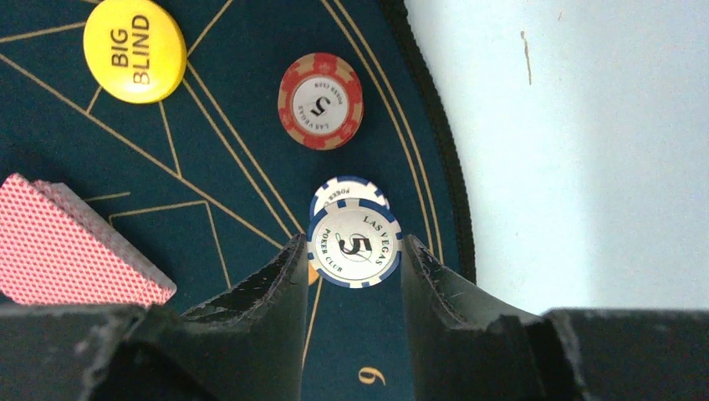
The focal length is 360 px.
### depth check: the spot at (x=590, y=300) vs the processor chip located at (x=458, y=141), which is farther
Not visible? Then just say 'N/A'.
N/A

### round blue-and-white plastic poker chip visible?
yep

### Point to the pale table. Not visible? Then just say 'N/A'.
(x=585, y=125)

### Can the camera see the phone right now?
nope

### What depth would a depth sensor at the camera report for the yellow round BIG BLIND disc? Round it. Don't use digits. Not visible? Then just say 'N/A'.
seventeen centimetres

